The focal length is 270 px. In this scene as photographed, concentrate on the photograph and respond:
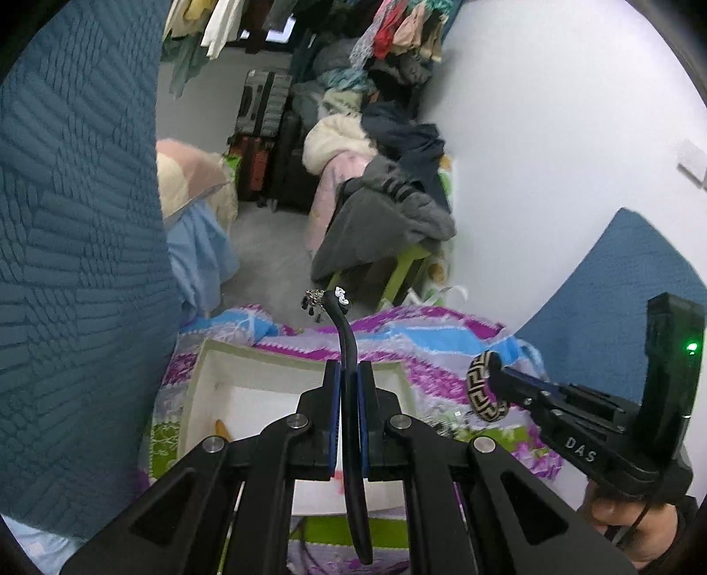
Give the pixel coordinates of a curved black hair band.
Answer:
[347, 354]

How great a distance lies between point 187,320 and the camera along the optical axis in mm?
377

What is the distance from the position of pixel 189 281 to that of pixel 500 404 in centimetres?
44.0

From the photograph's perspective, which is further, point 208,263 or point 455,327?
point 455,327

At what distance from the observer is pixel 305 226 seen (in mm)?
1578

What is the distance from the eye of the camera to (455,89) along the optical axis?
3.234 ft

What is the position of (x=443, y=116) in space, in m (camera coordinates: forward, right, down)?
(1.095, 0.486, -0.907)

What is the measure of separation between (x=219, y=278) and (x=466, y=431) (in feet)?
1.971

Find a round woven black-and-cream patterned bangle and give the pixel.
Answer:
(482, 389)

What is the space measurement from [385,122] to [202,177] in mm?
863

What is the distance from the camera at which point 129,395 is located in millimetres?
203

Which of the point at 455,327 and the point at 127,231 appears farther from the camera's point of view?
the point at 455,327

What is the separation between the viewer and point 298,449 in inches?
2.67

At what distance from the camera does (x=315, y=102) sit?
121.6 cm

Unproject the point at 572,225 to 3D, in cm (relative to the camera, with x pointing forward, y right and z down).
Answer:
(49.9, 56.9, -18.0)

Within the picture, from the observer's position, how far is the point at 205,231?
0.481 metres

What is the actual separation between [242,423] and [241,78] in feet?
7.035

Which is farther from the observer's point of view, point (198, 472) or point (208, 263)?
point (208, 263)

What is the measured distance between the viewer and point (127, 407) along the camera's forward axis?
19.5 cm

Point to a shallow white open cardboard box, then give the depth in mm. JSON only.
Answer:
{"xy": [208, 381], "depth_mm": 290}
